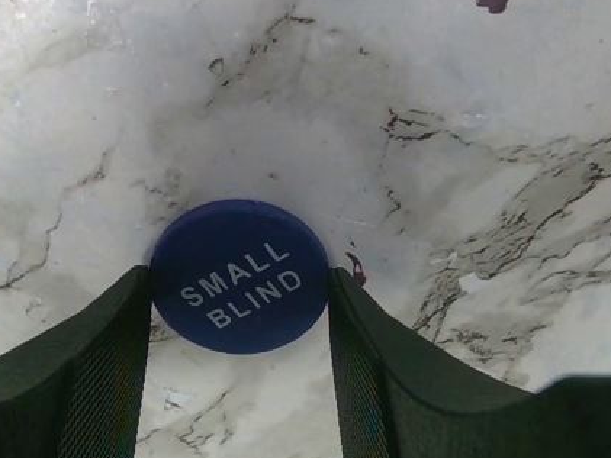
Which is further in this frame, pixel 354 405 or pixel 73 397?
pixel 354 405

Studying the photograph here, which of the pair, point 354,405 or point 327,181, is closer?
point 354,405

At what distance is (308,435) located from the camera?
187 mm

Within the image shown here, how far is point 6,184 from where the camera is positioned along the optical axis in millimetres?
133

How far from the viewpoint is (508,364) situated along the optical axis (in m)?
0.177

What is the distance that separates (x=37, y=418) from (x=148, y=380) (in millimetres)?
105

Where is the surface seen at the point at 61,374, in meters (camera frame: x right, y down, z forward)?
(-0.035, 0.021, 0.079)

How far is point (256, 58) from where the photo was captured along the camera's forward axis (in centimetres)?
12.3

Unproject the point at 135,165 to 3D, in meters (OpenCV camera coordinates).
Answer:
(-0.041, -0.015, 0.134)

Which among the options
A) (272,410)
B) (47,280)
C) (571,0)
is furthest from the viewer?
(272,410)

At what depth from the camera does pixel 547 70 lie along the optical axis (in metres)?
0.130

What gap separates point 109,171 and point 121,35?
33 millimetres

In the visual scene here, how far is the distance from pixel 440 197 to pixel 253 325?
0.060 metres

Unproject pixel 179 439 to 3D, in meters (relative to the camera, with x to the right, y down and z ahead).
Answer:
(-0.041, 0.069, 0.184)

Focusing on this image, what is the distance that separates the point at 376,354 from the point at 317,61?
0.218ft

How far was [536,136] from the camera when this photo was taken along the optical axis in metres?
0.139

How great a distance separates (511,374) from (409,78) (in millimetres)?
101

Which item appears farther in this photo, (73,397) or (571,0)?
(571,0)

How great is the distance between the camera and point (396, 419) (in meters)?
0.071

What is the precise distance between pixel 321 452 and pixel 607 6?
15.3 centimetres

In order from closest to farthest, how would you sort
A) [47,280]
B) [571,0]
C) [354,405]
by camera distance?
[354,405], [571,0], [47,280]

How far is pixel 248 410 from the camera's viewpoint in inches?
7.06

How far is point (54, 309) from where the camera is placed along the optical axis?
15.3 cm
